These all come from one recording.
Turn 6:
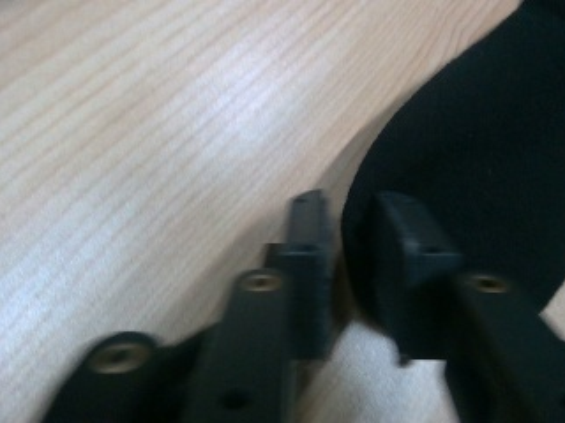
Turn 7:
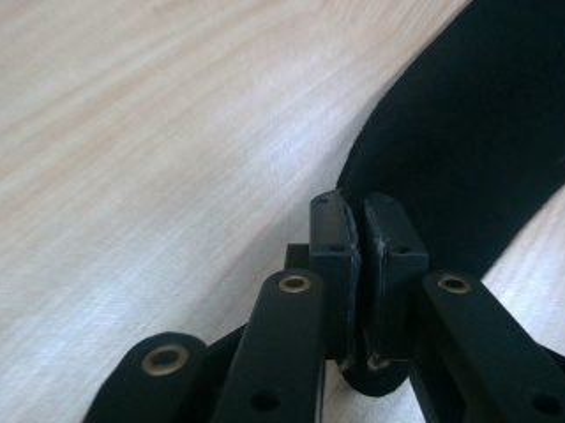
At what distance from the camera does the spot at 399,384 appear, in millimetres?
92
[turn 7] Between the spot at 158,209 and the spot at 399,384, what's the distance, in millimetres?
92
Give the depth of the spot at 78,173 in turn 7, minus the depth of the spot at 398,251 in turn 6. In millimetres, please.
58
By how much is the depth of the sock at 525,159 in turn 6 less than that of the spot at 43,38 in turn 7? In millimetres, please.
38
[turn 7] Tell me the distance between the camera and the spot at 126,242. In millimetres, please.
128
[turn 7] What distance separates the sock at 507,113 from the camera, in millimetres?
139
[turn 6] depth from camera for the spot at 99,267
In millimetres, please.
106
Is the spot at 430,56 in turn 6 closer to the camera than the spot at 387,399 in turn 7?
no
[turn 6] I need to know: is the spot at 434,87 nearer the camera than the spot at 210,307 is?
no
